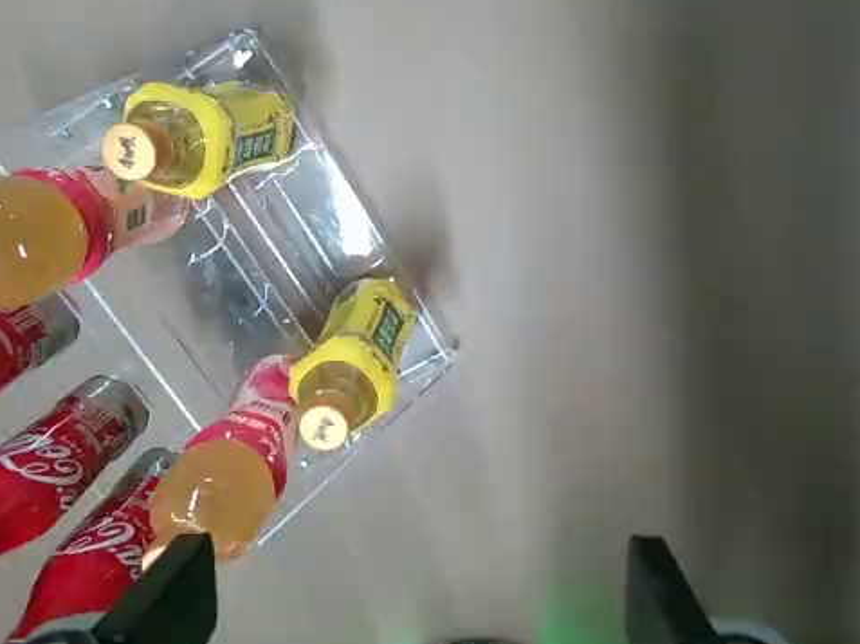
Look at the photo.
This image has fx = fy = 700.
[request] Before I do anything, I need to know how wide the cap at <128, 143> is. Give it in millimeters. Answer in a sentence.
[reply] The true width of the cap at <128, 143> is 28mm.
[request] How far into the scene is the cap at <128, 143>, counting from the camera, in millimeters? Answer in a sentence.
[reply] The distance between the lens and the cap at <128, 143> is 354mm.
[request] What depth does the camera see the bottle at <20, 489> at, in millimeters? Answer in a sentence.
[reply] Looking through the camera, the bottle at <20, 489> is about 364mm away.
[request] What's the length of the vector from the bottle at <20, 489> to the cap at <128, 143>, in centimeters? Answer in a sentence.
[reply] The straight-line distance between the bottle at <20, 489> and the cap at <128, 143> is 19.0cm.
